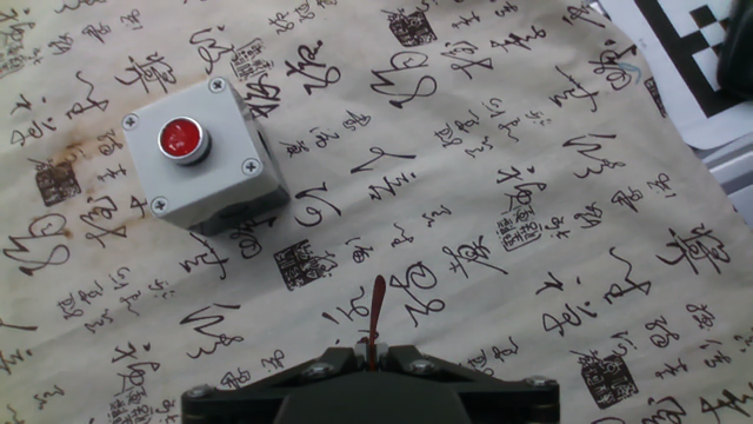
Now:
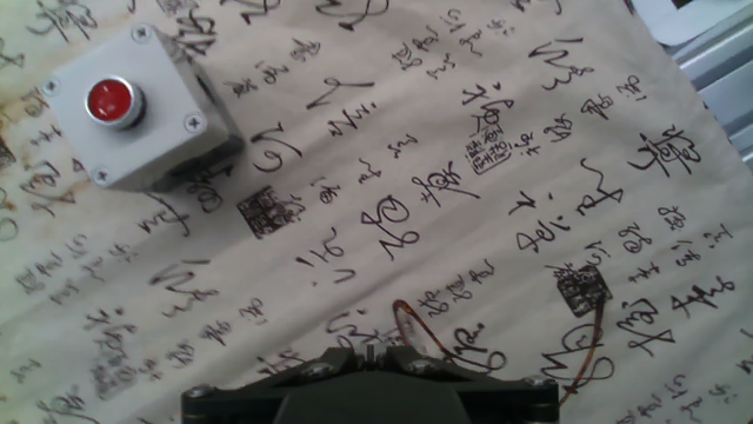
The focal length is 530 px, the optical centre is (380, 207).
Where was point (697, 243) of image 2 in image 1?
[727, 344]
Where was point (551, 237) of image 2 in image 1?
[577, 322]
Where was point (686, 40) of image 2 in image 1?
[716, 146]
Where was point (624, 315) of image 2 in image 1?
[650, 412]
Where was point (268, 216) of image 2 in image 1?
[302, 268]
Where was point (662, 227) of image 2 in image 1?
[691, 325]
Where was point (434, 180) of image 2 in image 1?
[464, 252]
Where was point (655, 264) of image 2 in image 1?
[683, 362]
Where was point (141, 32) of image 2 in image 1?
[217, 84]
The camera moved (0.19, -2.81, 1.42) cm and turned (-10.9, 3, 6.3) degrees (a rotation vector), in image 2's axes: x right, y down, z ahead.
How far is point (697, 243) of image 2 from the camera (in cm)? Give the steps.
In image 1: (727, 344)
Lens distortion: small
With the camera's turn undone = (727, 344) rotated by (10.9, -3, -6.3) degrees = (688, 203)
Disparity in y = 203 - 243 = -40 px
Pixels from centre = 203 - 207 = -4 px
Depth = (focal length * move down - pixels from centre * move ahead) / disparity = (530 * (-2.81) - (-4) * 1.42) / (-40) = (-1489.3 - (-5.68)) / (-40) = -1483.62 / (-40) = 37.1 cm
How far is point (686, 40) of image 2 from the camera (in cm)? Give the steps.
In image 1: (716, 146)
Lens distortion: small
With the camera's turn undone = (716, 146) rotated by (10.9, -3, -6.3) degrees = (679, 8)
Disparity in y = 8 - 40 = -32 px
Pixels from centre = 8 - 207 = -199 px
Depth = (focal length * move down - pixels from centre * move ahead) / disparity = (530 * (-2.81) - (-199) * 1.42) / (-32) = (-1489.3 - (-282.58)) / (-32) = -1206.72 / (-32) = 37.7 cm
